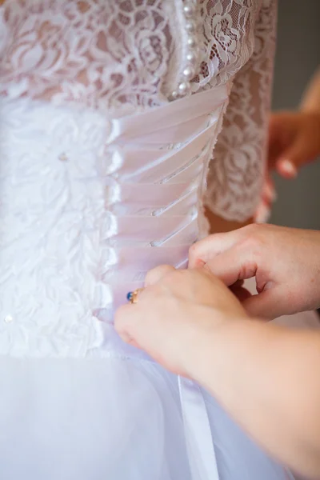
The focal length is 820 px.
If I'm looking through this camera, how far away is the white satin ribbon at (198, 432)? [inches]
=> 28.2
